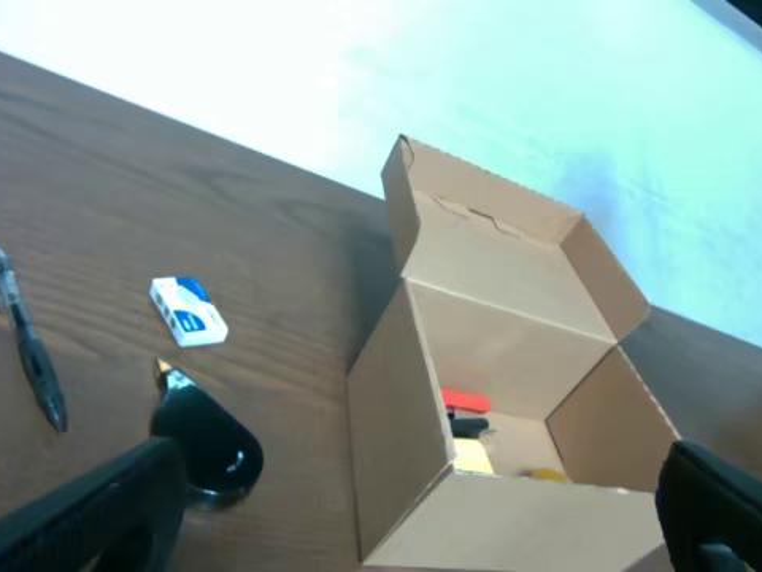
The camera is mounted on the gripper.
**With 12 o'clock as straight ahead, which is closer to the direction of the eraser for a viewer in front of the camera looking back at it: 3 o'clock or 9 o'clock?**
3 o'clock

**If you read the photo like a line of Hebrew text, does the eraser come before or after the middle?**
After

